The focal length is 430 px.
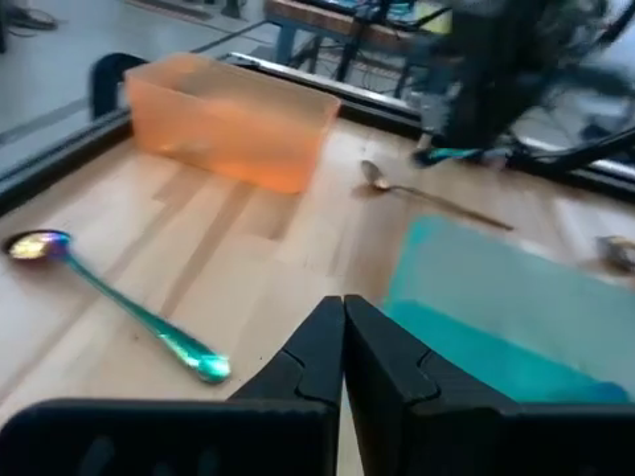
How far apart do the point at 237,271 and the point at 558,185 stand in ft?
1.654

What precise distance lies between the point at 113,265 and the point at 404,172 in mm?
347

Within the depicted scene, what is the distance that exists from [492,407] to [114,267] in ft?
0.916

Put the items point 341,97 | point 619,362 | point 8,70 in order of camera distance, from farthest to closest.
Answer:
point 8,70 → point 341,97 → point 619,362

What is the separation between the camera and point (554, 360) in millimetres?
307

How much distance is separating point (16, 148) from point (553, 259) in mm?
2198

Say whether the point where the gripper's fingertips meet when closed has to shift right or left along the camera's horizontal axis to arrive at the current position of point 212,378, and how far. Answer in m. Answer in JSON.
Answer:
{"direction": "left", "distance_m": 0.064}

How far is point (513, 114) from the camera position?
0.345 meters

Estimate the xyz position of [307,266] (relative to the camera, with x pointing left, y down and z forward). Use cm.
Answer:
(0.8, 2.2, 32.6)

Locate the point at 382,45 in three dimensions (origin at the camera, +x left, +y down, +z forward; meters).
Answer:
(-0.232, -0.687, 1.534)

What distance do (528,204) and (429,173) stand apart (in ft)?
0.411

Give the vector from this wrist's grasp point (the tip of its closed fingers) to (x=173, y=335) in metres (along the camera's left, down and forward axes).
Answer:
(0.088, 0.035, 0.129)

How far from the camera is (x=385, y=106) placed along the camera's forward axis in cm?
66.2

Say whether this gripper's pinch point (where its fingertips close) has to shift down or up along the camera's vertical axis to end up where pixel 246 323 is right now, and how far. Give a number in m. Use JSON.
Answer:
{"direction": "down", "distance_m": 0.033}

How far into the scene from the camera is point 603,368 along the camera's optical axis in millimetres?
305

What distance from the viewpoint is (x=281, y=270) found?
12.45 inches

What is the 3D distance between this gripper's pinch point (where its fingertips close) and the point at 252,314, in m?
0.174

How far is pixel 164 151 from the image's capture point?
40.6 cm

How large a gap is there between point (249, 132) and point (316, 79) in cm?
36.4

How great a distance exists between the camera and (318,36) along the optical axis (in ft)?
5.110

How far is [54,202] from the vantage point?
0.314 metres

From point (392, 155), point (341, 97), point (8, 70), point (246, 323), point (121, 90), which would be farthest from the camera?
point (8, 70)

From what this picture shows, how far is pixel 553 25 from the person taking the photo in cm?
30.2

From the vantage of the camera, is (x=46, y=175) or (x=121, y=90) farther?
(x=121, y=90)

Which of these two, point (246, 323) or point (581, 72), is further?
point (581, 72)

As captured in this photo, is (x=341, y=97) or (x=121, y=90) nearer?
(x=121, y=90)

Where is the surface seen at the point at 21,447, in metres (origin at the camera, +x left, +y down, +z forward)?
(0.024, 0.017, 0.034)
